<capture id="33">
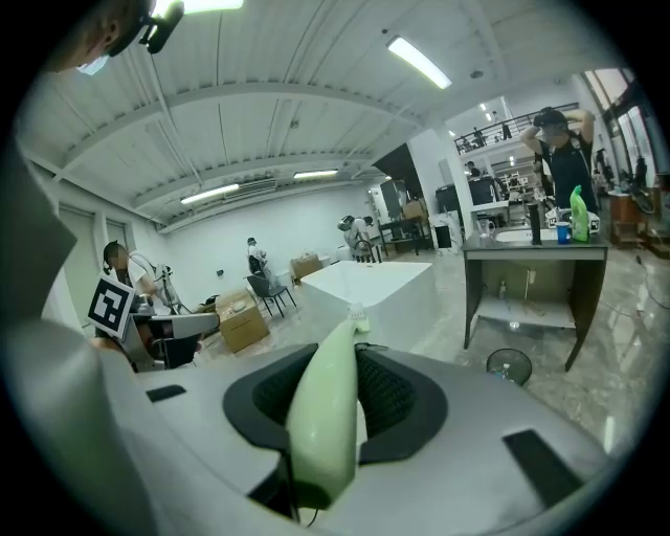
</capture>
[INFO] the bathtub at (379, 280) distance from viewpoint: 1.24 m
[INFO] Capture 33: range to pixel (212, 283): 3.57 m
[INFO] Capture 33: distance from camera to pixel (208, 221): 3.45 m
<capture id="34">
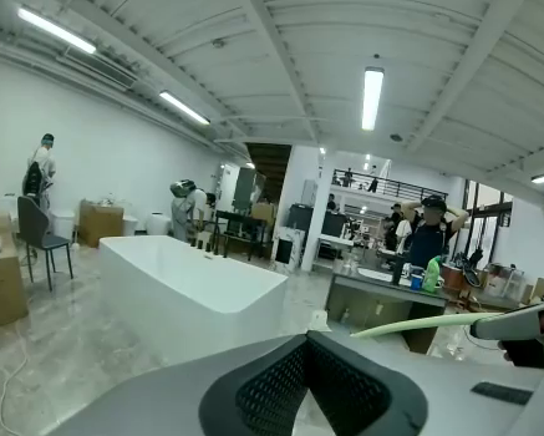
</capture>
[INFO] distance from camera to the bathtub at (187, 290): 0.90 m
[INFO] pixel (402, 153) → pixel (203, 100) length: 3.87 m
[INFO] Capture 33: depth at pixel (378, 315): 0.89 m
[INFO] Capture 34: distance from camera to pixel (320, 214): 3.67 m
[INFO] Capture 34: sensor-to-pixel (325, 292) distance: 2.64 m
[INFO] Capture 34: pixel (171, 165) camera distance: 4.52 m
